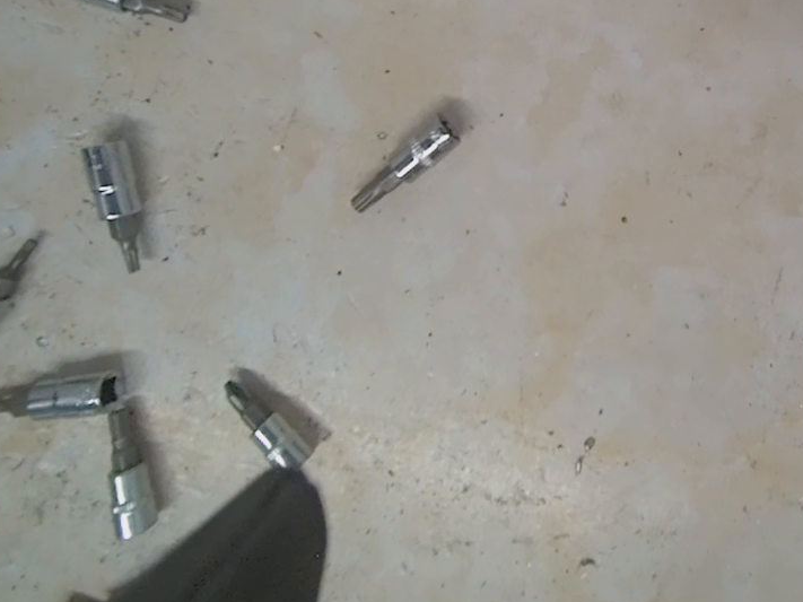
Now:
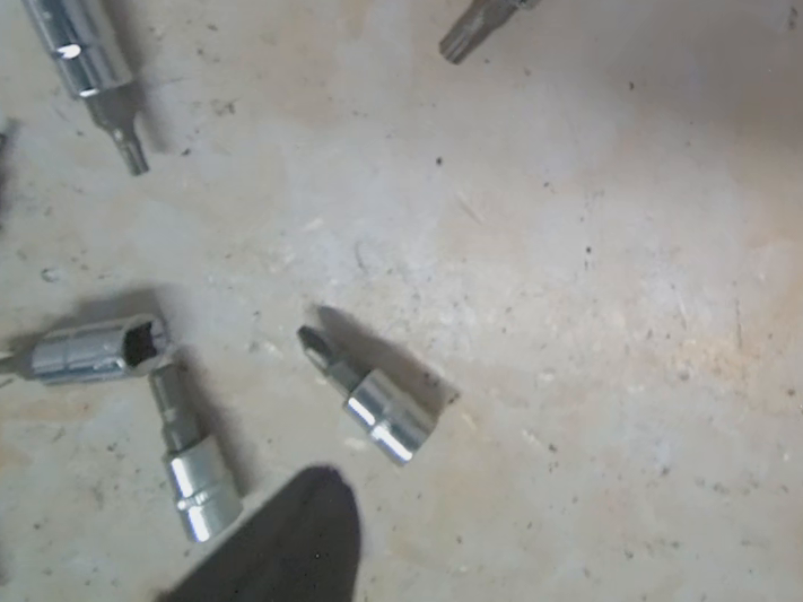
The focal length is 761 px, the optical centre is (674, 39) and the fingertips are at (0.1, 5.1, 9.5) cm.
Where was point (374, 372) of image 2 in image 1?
[274, 414]
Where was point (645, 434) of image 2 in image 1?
[454, 462]
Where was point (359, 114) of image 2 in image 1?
[290, 240]
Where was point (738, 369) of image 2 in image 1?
[518, 417]
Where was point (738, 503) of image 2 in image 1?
[511, 511]
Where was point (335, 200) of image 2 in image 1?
[265, 295]
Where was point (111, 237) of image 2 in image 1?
[97, 315]
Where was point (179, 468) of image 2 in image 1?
[119, 483]
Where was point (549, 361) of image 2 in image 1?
[396, 410]
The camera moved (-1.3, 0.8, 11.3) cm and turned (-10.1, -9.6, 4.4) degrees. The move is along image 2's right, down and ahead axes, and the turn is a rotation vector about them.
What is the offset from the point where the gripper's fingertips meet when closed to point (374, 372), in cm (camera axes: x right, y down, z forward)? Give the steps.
In image 1: (274, 414)
Lens distortion: small, but non-square pixels can throw off triangulation
Depth ≈ 15.4 cm
Right of the camera ≈ -6.1 cm
Down from the camera ≈ 6.3 cm
Offset = (right, down, depth) − fingertips = (-6.1, 6.3, 15.4) − (0.1, 5.1, 9.5) = (-6.2, 1.2, 5.9) cm
Between the fingers? no
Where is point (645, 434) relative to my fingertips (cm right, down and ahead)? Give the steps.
In image 1: (454, 462)
Lens distortion: small, but non-square pixels can throw off triangulation
Depth ≈ 15.7 cm
Right of the camera ≈ -0.6 cm
Down from the camera ≈ 7.6 cm
Offset = (right, down, depth) − fingertips = (-0.6, 7.6, 15.7) − (0.1, 5.1, 9.5) = (-0.7, 2.5, 6.2) cm
Between the fingers? no
